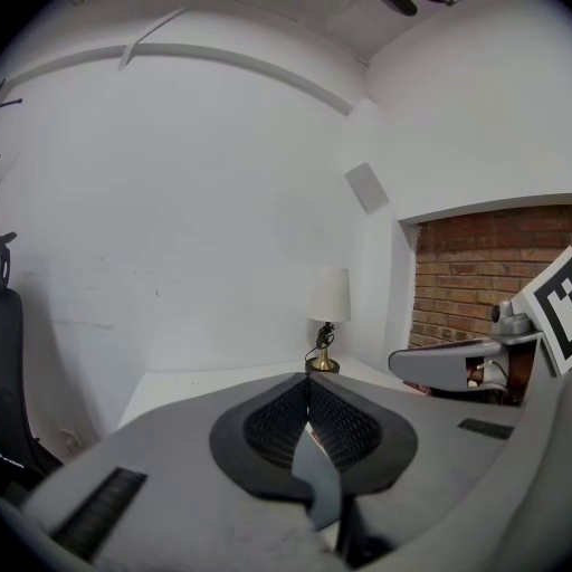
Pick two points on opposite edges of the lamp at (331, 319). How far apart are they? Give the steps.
Physical size ≈ 12.3 cm
Edges: (311, 318), (348, 320)
Size in the image = sqrt((348 - 311)^2 + (320 - 318)^2) = 37 px
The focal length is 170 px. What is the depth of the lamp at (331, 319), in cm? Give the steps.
Distance from the camera = focal length * physical size / size in the image = 170 * 12.3 / 37 = 56.5 cm
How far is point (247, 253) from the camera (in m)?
0.568
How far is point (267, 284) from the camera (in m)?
0.607
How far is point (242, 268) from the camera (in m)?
0.563
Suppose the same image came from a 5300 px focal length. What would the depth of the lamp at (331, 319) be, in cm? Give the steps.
Distance from the camera = focal length * physical size / size in the image = 5300 * 12.3 / 37 = 1761.9 cm
